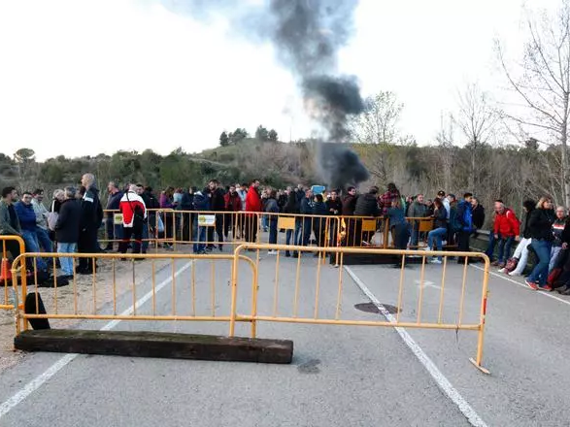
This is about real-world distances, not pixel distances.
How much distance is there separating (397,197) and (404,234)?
1.00 meters

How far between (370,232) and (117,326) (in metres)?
7.77

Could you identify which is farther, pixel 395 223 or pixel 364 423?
pixel 395 223

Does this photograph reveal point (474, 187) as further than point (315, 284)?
Yes

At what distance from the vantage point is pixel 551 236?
8897mm

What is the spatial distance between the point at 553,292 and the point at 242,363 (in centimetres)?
683

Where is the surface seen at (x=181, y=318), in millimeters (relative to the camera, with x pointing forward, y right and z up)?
(4866, -1121, -1135)

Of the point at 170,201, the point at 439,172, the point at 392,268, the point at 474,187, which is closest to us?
the point at 392,268

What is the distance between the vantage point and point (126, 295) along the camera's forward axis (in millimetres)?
7302

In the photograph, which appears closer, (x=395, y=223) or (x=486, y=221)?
(x=395, y=223)

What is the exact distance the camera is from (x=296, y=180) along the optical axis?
61.3 m

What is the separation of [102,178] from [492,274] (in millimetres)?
38299

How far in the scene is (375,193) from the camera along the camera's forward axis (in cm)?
1166

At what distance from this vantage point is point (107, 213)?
12260 mm

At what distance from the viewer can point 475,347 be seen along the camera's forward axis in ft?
17.1

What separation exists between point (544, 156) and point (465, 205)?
4.71 meters

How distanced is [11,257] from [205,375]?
7335 millimetres

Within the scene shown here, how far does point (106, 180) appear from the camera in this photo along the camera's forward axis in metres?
42.1

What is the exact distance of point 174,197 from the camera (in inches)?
643

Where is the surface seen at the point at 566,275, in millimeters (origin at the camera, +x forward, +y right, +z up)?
(8655, 5394, -1180)

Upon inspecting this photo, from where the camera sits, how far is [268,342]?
15.4ft

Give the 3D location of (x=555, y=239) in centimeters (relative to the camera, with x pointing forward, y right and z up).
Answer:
(888, 532, -51)

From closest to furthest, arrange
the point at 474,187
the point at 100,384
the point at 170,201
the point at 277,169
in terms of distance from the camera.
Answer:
the point at 100,384 → the point at 170,201 → the point at 474,187 → the point at 277,169
